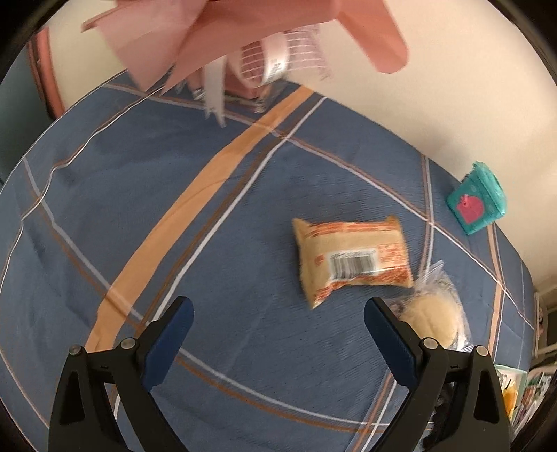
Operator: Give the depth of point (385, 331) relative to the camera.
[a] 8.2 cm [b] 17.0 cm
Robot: a
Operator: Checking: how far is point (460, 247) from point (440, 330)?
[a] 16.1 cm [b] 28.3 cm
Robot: a
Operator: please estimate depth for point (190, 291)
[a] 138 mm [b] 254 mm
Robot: a
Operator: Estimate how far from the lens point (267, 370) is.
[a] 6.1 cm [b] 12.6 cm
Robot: b
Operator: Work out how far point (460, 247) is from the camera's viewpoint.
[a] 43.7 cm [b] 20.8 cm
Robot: b
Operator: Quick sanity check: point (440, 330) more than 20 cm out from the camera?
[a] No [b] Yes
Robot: a
